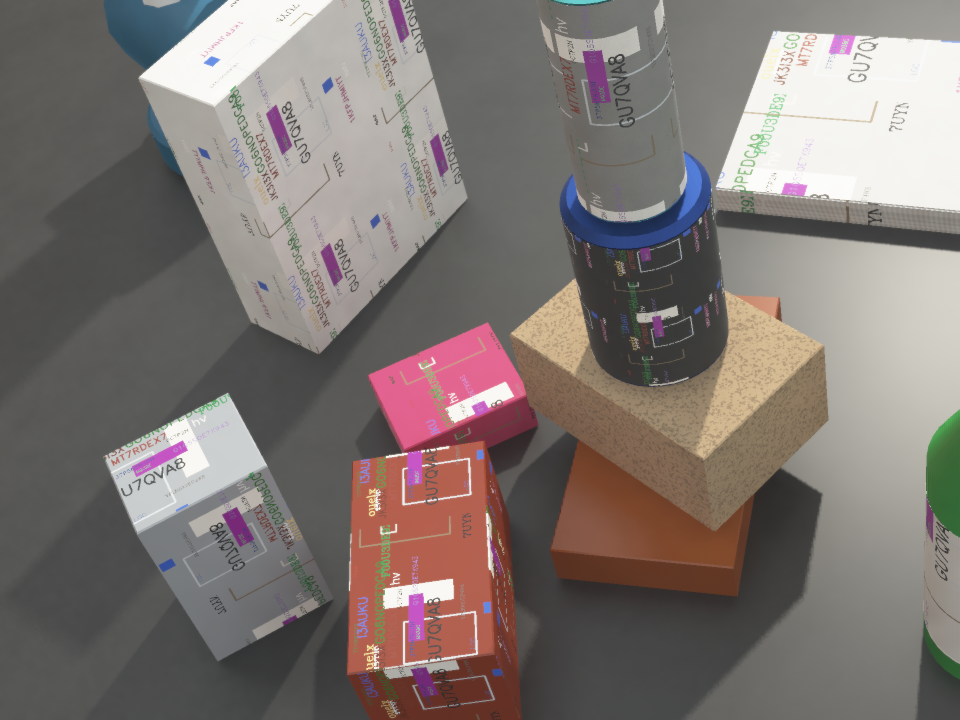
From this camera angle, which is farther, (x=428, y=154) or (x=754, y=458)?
(x=428, y=154)

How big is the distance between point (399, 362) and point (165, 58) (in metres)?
0.225

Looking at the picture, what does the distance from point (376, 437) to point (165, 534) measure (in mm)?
197

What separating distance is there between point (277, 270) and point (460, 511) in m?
0.229

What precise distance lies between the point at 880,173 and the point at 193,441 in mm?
469

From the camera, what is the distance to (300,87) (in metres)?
0.898

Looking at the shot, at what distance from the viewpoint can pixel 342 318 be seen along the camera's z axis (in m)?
1.007

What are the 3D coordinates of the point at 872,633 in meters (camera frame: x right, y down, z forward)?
(0.201, 0.140, 0.791)

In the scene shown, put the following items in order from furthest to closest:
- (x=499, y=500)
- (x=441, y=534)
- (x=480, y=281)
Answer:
(x=480, y=281), (x=499, y=500), (x=441, y=534)

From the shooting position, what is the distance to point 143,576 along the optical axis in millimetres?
911

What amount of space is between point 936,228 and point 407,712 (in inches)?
17.74

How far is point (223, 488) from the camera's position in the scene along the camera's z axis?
2.550 feet

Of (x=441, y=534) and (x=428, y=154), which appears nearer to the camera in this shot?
(x=441, y=534)

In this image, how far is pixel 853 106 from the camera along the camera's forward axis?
3.366ft

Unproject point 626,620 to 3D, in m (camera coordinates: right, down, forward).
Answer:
(0.078, 0.139, 0.825)

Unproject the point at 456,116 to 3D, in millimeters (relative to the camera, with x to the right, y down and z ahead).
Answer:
(-17, -179, 1134)

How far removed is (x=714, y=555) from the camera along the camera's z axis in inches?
31.79

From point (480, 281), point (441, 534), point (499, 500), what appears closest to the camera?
point (441, 534)

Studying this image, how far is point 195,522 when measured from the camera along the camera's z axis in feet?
2.569

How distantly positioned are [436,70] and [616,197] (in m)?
0.492

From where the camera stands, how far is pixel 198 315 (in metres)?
1.050

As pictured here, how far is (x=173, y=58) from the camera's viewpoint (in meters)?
0.886
